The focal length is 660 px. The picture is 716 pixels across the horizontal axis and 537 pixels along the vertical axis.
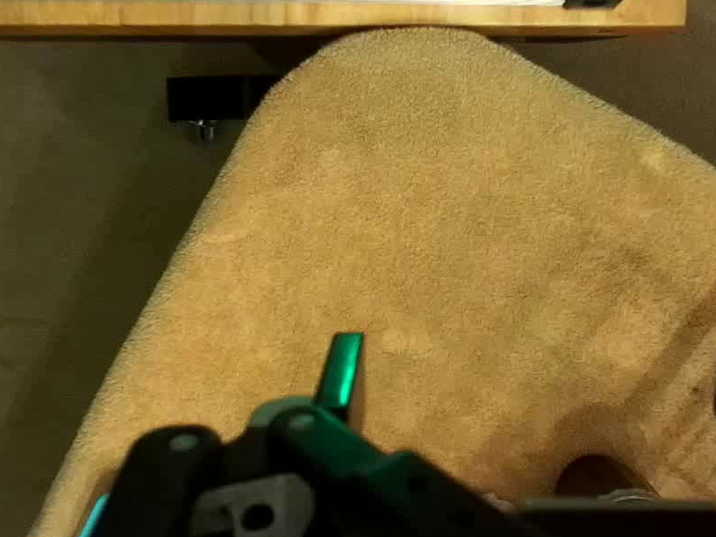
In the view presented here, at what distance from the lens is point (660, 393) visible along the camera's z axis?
0.476 meters

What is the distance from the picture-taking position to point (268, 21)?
0.562 metres

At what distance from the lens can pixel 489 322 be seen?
48.4cm

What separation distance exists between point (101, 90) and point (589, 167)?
1.061 metres

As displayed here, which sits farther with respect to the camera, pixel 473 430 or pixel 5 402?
pixel 5 402

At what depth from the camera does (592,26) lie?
1.780ft

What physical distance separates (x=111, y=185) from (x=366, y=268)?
3.091 ft

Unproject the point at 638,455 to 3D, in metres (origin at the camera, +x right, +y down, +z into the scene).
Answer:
(0.214, 0.142, 0.481)

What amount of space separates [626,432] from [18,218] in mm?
1205

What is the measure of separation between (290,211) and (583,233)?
8.52 inches

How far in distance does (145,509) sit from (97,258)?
4.256 feet

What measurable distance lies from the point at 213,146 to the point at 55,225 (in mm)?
339

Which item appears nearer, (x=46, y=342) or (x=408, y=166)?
(x=408, y=166)

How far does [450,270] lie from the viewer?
0.483 m

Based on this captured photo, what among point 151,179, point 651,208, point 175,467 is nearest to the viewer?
point 175,467

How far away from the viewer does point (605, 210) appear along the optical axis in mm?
471

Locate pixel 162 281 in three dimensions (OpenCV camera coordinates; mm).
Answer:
(-144, 10, 504)

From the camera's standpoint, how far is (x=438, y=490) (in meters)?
0.089

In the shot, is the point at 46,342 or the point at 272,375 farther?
the point at 46,342

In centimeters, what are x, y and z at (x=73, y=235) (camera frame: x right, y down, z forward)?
(-53.6, -6.1, 130.5)

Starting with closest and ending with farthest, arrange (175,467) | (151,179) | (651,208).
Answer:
(175,467), (651,208), (151,179)

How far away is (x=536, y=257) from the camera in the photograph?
47.7 centimetres

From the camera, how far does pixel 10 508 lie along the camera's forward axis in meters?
1.358
